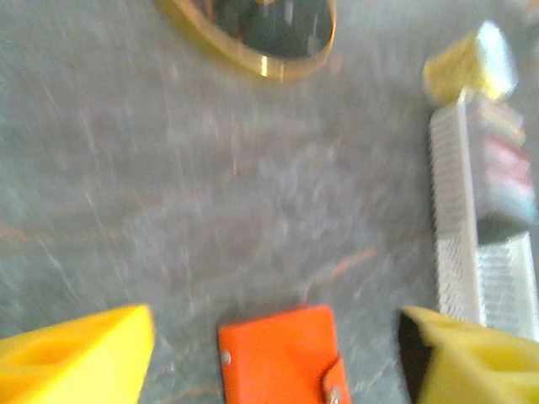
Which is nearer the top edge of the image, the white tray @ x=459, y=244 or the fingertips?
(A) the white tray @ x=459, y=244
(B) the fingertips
A
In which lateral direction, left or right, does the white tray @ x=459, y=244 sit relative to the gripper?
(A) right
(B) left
A
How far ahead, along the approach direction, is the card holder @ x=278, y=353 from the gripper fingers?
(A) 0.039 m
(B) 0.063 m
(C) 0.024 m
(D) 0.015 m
B
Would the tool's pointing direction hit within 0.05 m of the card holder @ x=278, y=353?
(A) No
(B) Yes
A
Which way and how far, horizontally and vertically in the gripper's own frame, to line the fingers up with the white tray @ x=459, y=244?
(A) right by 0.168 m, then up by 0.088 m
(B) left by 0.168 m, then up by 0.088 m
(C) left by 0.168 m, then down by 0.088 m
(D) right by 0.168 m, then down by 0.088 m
D
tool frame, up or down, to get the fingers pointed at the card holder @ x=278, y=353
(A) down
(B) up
A
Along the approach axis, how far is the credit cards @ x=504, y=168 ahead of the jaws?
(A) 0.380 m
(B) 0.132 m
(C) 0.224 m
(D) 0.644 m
C
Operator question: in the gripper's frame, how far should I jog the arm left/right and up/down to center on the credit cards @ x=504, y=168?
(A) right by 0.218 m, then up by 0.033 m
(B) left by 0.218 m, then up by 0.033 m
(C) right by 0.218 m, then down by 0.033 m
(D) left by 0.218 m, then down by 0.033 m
C
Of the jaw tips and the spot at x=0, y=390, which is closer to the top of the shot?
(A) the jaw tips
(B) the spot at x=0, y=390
A
